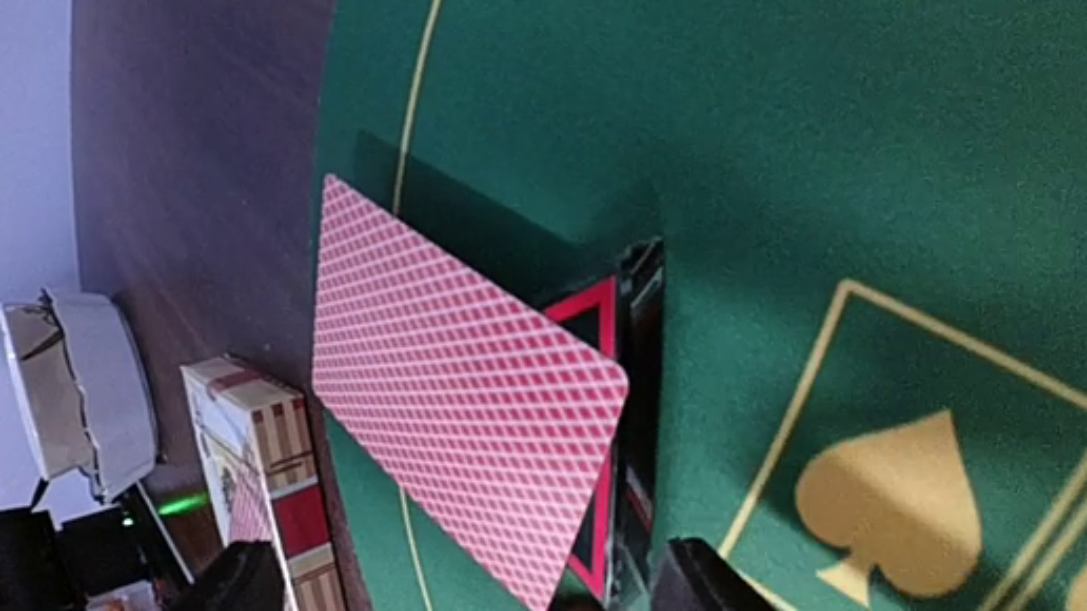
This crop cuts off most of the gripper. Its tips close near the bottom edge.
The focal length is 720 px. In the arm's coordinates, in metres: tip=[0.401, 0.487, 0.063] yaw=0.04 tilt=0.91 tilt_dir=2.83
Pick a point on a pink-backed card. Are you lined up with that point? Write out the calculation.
Pink-backed card: at (483, 407)
Where the gripper would land, going straight down: (602, 509)
Offset right in the image ≈ -0.028 m
Offset up in the image ≈ 0.010 m
Image right, in the arm's axes = (cos(yaw), sin(yaw)) = (cos(0.04), sin(0.04)) = (0.999, 0.040)
Image up, in the arm's axes = (-sin(yaw), cos(yaw)) = (-0.040, 0.999)
Move = offset right × image right + offset up × image up = -0.028 × (0.999, 0.040) + 0.010 × (-0.040, 0.999) = (-0.028, 0.009) m
New position = tip + move = (0.401, 0.487) + (-0.028, 0.009) = (0.373, 0.496) m
Length of the move = √((-0.028)² + 0.009²) = 0.029 m
Lined up (within 0.02 m)? 0.029 ≥ 0.02, so no
